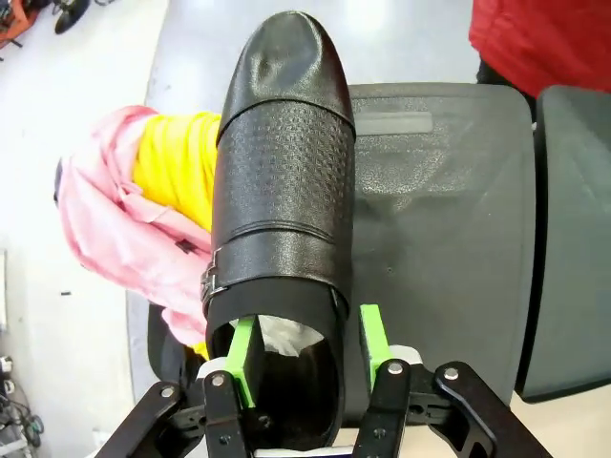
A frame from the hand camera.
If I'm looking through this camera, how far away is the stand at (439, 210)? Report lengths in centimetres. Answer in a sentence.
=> I'd estimate 21.8 centimetres.
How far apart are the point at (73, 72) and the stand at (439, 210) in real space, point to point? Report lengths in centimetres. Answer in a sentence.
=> They're about 228.7 centimetres apart.
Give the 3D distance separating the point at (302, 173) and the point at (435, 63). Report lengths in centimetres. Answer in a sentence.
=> The distance is about 140.9 centimetres.
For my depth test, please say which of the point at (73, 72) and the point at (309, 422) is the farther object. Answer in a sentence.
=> The point at (73, 72), it's more distant.
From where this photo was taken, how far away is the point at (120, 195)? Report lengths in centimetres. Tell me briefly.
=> Somewhere near 55.3 centimetres.
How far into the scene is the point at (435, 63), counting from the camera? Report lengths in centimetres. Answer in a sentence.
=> The camera is 126.5 centimetres from the point at (435, 63).
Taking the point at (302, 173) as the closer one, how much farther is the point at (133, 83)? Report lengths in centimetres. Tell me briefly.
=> Close to 134.4 centimetres.
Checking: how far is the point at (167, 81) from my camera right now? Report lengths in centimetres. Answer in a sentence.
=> That's 149.0 centimetres.
